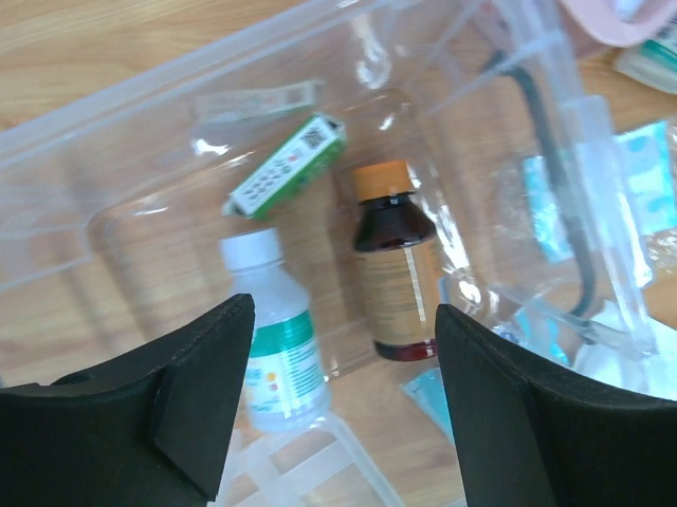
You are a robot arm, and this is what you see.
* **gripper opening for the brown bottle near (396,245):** 4.0 cm
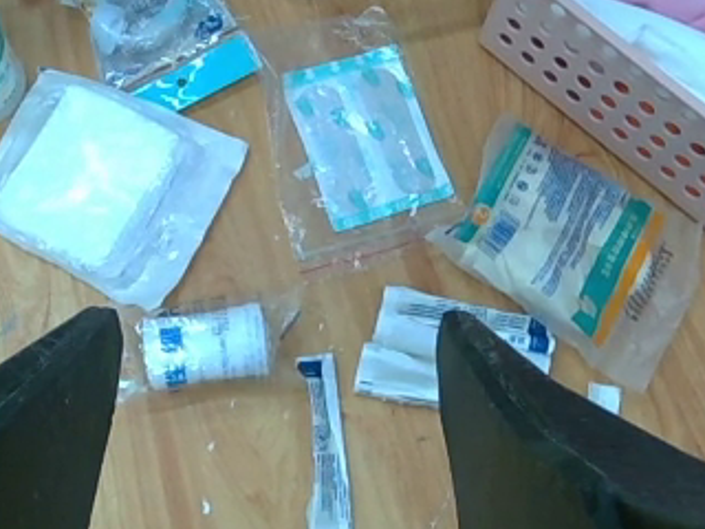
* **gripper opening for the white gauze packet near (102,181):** 10.9 cm
